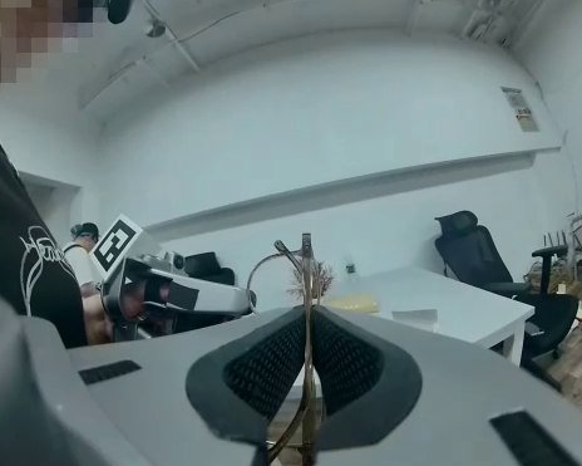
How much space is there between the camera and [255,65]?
1399mm

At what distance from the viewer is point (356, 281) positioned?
4.144 feet

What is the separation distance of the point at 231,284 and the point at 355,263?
984 millimetres

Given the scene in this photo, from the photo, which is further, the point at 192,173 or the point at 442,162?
the point at 192,173

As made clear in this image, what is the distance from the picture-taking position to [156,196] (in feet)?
5.116

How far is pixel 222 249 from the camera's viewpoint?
1.559 m

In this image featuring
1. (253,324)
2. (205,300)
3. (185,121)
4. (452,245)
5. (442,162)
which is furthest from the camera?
(185,121)

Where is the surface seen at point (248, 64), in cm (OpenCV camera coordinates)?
(-44.3, -158.4, 141.2)

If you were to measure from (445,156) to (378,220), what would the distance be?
742 millimetres

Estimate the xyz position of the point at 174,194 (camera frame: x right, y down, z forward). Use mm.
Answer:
(-1013, -320, 1514)

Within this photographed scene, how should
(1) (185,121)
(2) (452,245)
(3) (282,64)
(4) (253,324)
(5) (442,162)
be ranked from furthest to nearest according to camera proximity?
1. (1) (185,121)
2. (3) (282,64)
3. (5) (442,162)
4. (2) (452,245)
5. (4) (253,324)

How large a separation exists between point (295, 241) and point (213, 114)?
4.343 ft

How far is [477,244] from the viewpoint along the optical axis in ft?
3.104

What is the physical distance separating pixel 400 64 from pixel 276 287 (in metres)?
2.225

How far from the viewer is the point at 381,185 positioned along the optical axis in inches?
52.21

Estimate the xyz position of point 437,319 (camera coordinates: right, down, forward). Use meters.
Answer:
(0.451, 0.285, 0.475)

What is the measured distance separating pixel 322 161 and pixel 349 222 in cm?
49.6

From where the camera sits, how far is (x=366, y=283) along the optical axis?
1.161 meters

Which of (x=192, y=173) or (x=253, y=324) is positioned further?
(x=192, y=173)

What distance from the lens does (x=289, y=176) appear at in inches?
52.03

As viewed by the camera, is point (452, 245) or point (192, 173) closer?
point (452, 245)

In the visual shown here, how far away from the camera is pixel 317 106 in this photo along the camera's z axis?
128.8 centimetres

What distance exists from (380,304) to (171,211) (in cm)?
169.4
